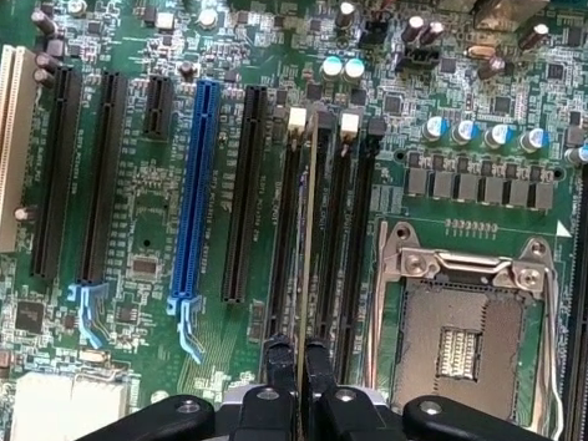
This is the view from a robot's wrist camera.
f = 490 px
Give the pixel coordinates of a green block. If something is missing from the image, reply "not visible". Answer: not visible
Give a pixel on an open processor socket, and its distance along the optical axis in millimetres. If something is missing from the image, reply "not visible". Answer: (461, 333), 208 mm
How far does the point at (547, 194) lie from the point of view of this shot? Answer in a sentence. Answer: Its depth is about 207 mm.
What's the straight distance from the point at (165, 439) over to the point at (515, 204)? Tell me briefly. Answer: Somewhere around 170 mm.
